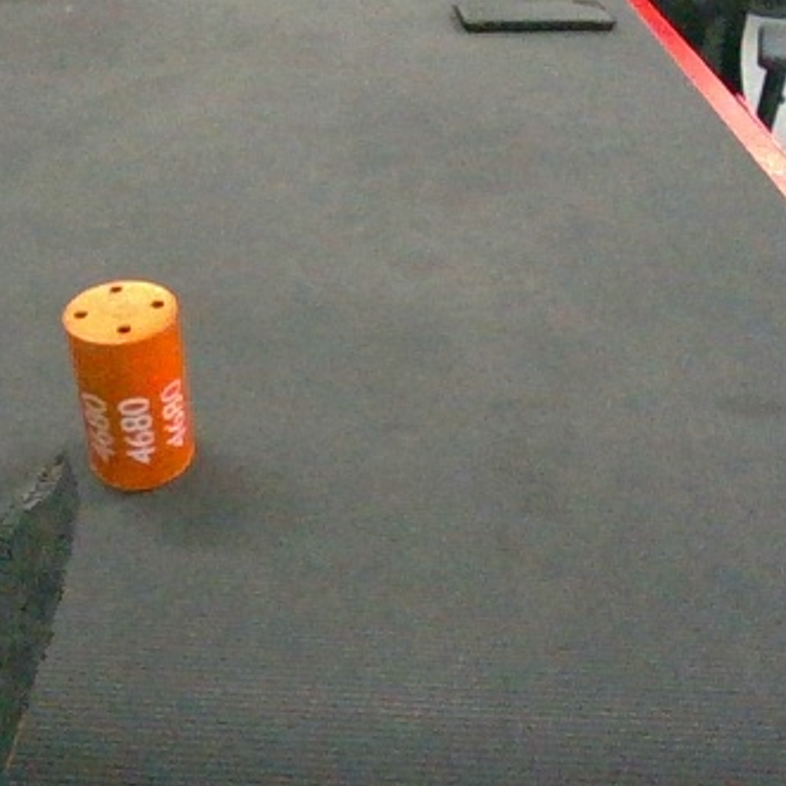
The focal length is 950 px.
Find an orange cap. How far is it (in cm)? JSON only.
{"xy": [122, 324], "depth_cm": 37.9}
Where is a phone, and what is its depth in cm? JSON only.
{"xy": [480, 15], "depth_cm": 103.9}
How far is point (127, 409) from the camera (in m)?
0.386
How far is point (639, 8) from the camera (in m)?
1.131
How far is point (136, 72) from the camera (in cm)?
89.5
